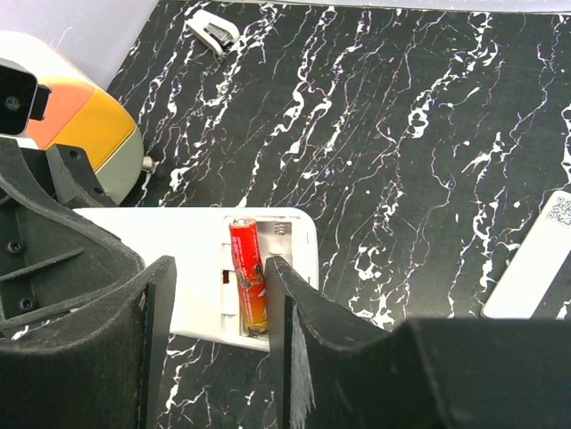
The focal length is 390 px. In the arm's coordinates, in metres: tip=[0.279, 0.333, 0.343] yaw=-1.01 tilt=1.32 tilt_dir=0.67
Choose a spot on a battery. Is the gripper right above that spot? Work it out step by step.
Battery: at (244, 240)
Where the gripper would land: (218, 264)
Gap right in the image ≈ 0.015 m
Gap up in the image ≈ 0.003 m
Image right, in the arm's axes = (cos(yaw), sin(yaw)) = (cos(-1.01), sin(-1.01)) = (0.532, -0.847)
Image up, in the arm's axes = (-sin(yaw), cos(yaw)) = (0.847, 0.532)
Move = gap right * image right + gap up * image up = 0.015 * (0.532, -0.847) + 0.003 * (0.847, 0.532) = (0.011, -0.011) m
New position = tip + move = (0.279, 0.333) + (0.011, -0.011) = (0.290, 0.322) m
Length of the move = sqrt(0.011^2 + (-0.011)^2) = 0.016 m
Lined up (within 0.02 m)? 0.016 < 0.02, so yes
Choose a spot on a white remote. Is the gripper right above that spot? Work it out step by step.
White remote: at (549, 241)
Where the gripper would land: (218, 264)
Gap right in the image ≈ 0.206 m
Gap up in the image ≈ 0.082 m
Image right, in the arm's axes = (cos(yaw), sin(yaw)) = (cos(-1.01), sin(-1.01)) = (0.532, -0.847)
Image up, in the arm's axes = (-sin(yaw), cos(yaw)) = (0.847, 0.532)
Move = gap right * image right + gap up * image up = 0.206 * (0.532, -0.847) + 0.082 * (0.847, 0.532) = (0.179, -0.131) m
New position = tip + move = (0.279, 0.333) + (0.179, -0.131) = (0.458, 0.202) m
Length of the move = sqrt(0.179^2 + (-0.131)^2) = 0.222 m
Lined up (within 0.02 m)? 0.222 >= 0.02, so no
